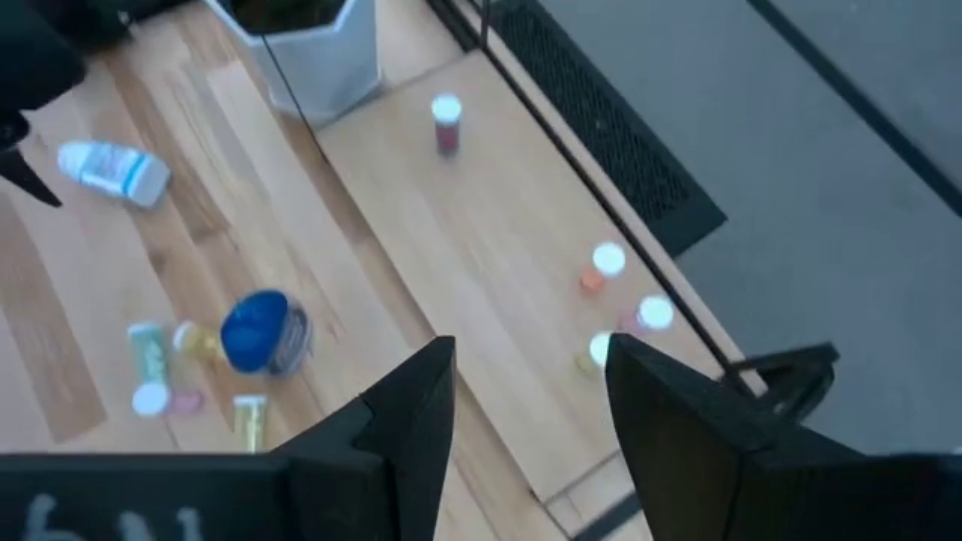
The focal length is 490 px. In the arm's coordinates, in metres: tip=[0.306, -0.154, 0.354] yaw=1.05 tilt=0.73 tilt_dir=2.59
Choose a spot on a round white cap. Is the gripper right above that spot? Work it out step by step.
Round white cap: pixel (152, 395)
Going straight down, the gripper lands at: (487, 436)
Offset right in the picture: about -0.271 m
Offset up in the picture: about 0.026 m
Picture right, in the arm's axes = (cos(yaw), sin(yaw)) = (cos(1.05), sin(1.05)) = (0.498, 0.867)
Picture up, in the arm's axes = (-sin(yaw), cos(yaw)) = (-0.867, 0.498)
Move = offset right * picture right + offset up * picture up = -0.271 * (0.498, 0.867) + 0.026 * (-0.867, 0.498) = (-0.158, -0.222) m
New position = tip + move = (0.306, -0.154) + (-0.158, -0.222) = (0.148, -0.376) m
Distance to move = sqrt((-0.158)^2 + (-0.222)^2) = 0.272 m
Lined up (within 0.02 m)? 0.272 >= 0.02, so no
